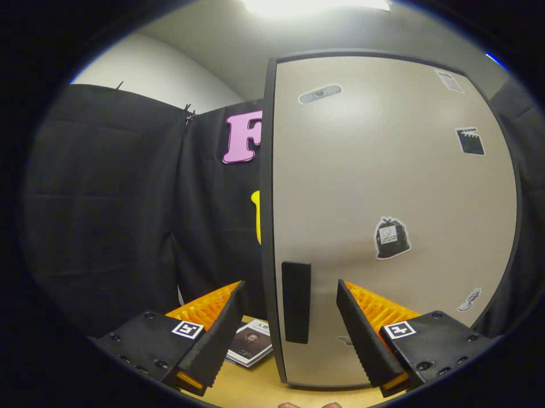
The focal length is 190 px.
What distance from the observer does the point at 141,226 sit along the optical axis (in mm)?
814

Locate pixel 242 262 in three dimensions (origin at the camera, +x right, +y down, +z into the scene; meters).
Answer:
(-0.146, 0.304, 0.800)

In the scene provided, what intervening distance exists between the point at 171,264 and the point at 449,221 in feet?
3.511

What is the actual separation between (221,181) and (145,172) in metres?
0.500

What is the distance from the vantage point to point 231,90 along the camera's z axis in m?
2.086

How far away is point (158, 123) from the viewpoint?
876 millimetres

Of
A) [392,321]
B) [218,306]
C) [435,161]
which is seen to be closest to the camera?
[392,321]

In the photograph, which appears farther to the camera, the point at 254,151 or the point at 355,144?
the point at 254,151

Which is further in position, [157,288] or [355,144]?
[157,288]

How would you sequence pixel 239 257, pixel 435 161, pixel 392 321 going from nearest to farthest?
pixel 392 321 < pixel 435 161 < pixel 239 257

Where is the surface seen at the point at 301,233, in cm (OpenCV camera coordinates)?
(3.4, 3.9, 20.7)

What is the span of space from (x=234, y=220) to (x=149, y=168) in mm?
618

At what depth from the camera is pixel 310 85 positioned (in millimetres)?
219

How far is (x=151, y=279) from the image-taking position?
800mm

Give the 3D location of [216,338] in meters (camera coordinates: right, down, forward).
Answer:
(-0.032, 0.078, 0.066)

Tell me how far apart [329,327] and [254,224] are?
65.0 centimetres

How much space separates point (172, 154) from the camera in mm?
864

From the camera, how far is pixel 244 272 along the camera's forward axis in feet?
2.617

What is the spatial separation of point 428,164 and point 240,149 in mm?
817

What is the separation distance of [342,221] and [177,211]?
86.5cm

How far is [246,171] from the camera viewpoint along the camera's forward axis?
33.01 inches

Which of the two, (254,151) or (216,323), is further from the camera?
(254,151)

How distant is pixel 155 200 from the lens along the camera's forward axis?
83.4 centimetres
